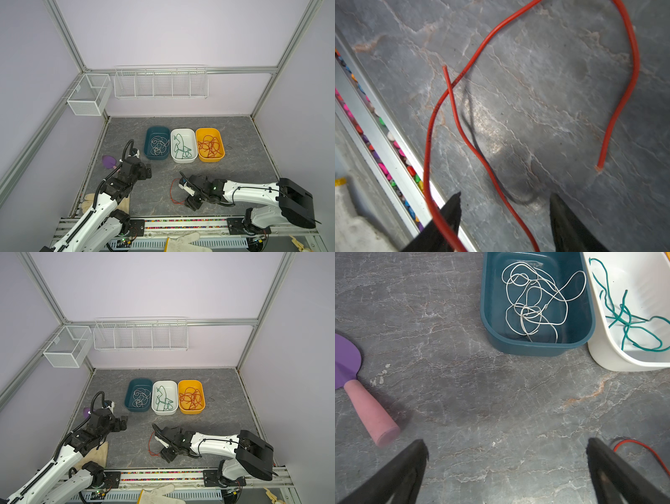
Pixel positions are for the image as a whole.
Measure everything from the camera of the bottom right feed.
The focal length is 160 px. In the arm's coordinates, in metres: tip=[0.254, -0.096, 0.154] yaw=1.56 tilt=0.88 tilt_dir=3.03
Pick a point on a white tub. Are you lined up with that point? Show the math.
White tub: pixel (644, 264)
Where the gripper would land if it went straight down: (489, 440)
Error right in the picture ≈ 0.302 m
Error up in the picture ≈ 0.293 m
Picture right, in the arm's axes = (cos(yaw), sin(yaw)) = (cos(1.56), sin(1.56)) = (0.011, 1.000)
Picture up, in the arm's axes = (-sin(yaw), cos(yaw)) = (-1.000, 0.011)
Move = error right × picture right + error up × picture up = 0.302 × (0.011, 1.000) + 0.293 × (-1.000, 0.011) = (-0.290, 0.305) m
Goal = tip + move = (0.254, -0.096) + (-0.290, 0.305) = (-0.036, 0.209) m
Length of the move = √((-0.290)² + 0.305²) = 0.421 m
Lined up (within 0.02 m)? 0.421 ≥ 0.02, so no
